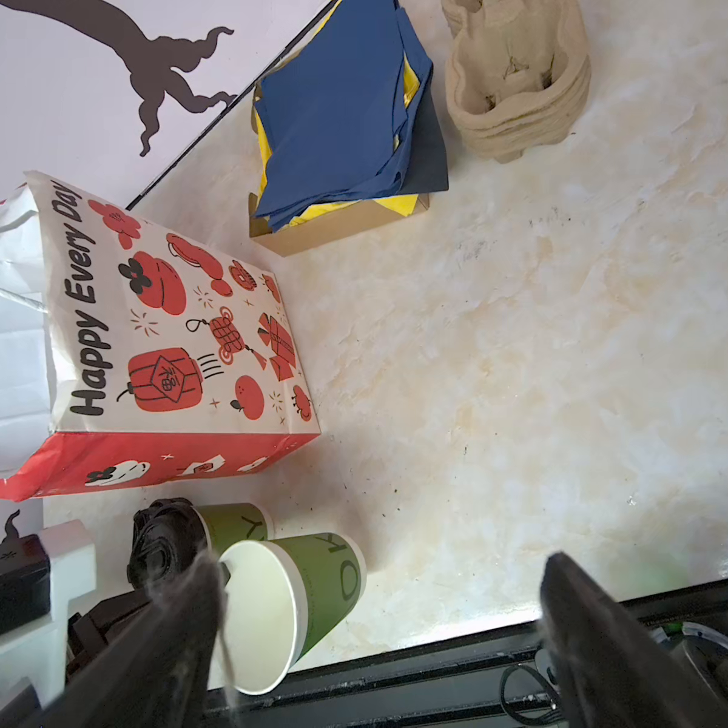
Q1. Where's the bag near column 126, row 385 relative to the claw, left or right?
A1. left

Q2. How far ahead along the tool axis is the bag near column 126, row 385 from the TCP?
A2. 17.0 cm

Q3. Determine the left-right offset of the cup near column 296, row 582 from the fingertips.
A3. 5.4 cm to the left

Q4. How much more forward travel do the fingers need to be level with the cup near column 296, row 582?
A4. 11.9 cm

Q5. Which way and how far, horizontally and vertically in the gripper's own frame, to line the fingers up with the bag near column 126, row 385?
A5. 16.3 cm to the left, 5.6 cm down

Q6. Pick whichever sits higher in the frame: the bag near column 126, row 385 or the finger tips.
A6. the bag near column 126, row 385

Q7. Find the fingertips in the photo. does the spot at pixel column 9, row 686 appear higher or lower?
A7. lower

